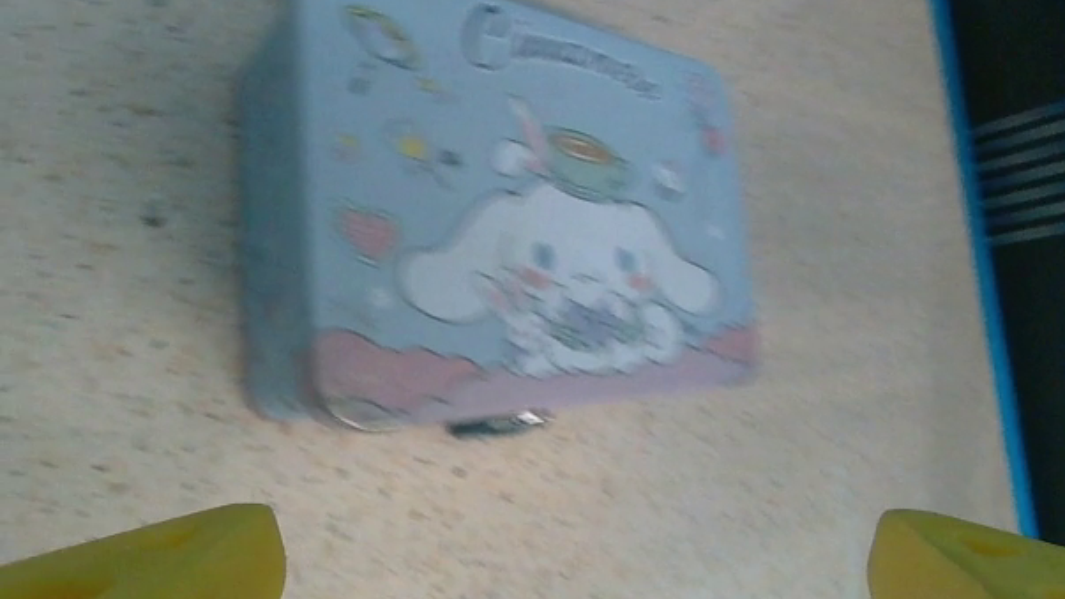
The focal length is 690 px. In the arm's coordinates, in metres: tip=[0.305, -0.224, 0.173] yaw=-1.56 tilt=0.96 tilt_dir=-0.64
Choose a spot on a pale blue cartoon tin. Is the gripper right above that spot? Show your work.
Pale blue cartoon tin: pixel (497, 216)
Going straight down, the gripper lands at: (238, 494)
Error right in the picture ~ 0.043 m
Error up in the picture ~ 0.080 m
Picture right, in the arm's axes = (cos(yaw), sin(yaw)) = (cos(-1.56), sin(-1.56)) = (0.011, -1.000)
Picture up, in the arm's axes = (-sin(yaw), cos(yaw)) = (1.000, 0.011)
Move = error right * picture right + error up * picture up = 0.043 * (0.011, -1.000) + 0.080 * (1.000, 0.011) = (0.080, -0.042) m
Goal = tip + move = (0.305, -0.224) + (0.080, -0.042) = (0.385, -0.266) m
Distance to move = sqrt(0.080**2 + (-0.042)**2) = 0.090 m
Lined up (within 0.02 m)? 0.090 >= 0.02, so no
